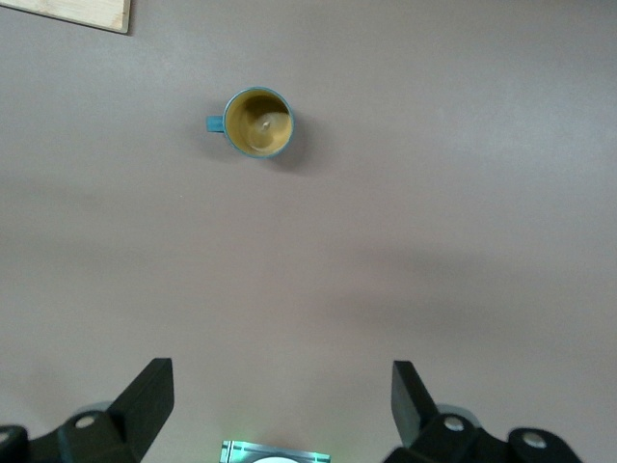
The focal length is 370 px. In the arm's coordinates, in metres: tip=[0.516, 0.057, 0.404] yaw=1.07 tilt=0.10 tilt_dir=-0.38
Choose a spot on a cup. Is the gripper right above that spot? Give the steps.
Cup: at (255, 122)
Where the gripper would land: (297, 214)
Error right in the picture ≈ -0.055 m
Error up in the picture ≈ 0.133 m
Picture right, in the arm's axes = (cos(yaw), sin(yaw)) = (cos(1.07), sin(1.07)) = (0.480, 0.877)
Picture up, in the arm's axes = (-sin(yaw), cos(yaw)) = (-0.877, 0.480)
Move = error right × picture right + error up × picture up = -0.055 × (0.480, 0.877) + 0.133 × (-0.877, 0.480) = (-0.143, 0.016) m
New position = tip + move = (0.516, 0.057) + (-0.143, 0.016) = (0.373, 0.073) m
Distance to move = √((-0.143)² + 0.016²) = 0.144 m
Lined up (within 0.02 m)? 0.144 ≥ 0.02, so no
